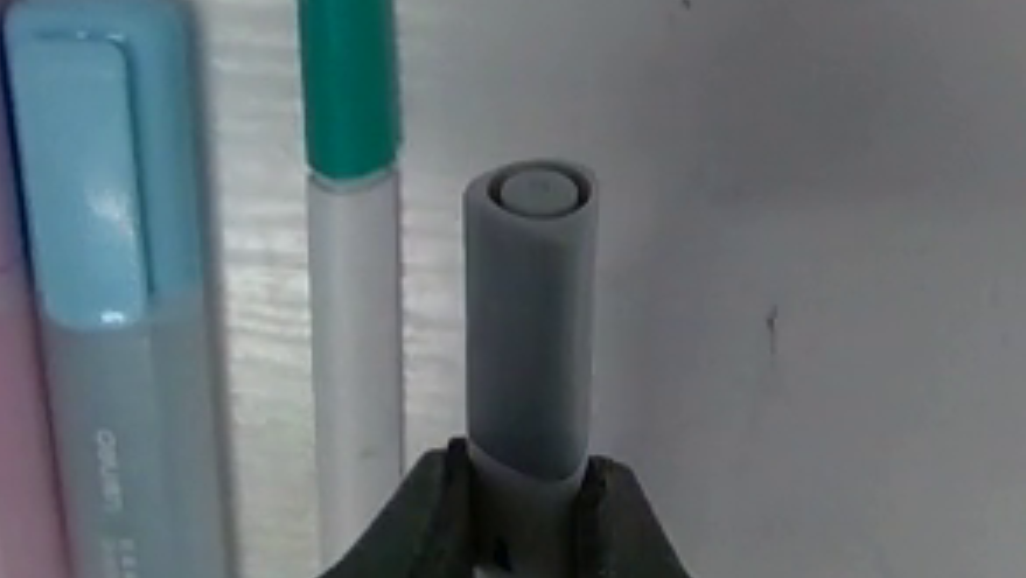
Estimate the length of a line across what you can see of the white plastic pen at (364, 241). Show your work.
Actual span ≈ 1.3 cm
Edges: (310, 244), (398, 240)
Span in the image = √((398 − 310)² + (244 − 240)²) = 88 px
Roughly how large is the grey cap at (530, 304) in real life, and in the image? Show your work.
Actual span ≈ 3.2 cm
Edges: (530, 162), (530, 478)
Span in the image = 478 − 162 = 316 px
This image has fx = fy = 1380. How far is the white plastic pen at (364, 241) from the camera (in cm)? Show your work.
Depth = focal length × actual span ÷ span in the image = 1380 × 1.3 ÷ 88 = 20.4 cm
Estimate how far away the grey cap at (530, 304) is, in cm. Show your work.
Depth = focal length × actual span ÷ span in the image = 1380 × 3.2 ÷ 316 = 14.0 cm
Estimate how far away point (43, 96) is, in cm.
18.0
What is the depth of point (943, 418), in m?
0.221
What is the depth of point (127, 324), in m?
0.194
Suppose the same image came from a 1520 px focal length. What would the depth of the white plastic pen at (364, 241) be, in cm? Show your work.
Depth = focal length × actual span ÷ span in the image = 1520 × 1.3 ÷ 88 = 22.5 cm
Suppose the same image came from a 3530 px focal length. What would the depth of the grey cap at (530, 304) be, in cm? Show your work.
Depth = focal length × actual span ÷ span in the image = 3530 × 3.2 ÷ 316 = 35.7 cm
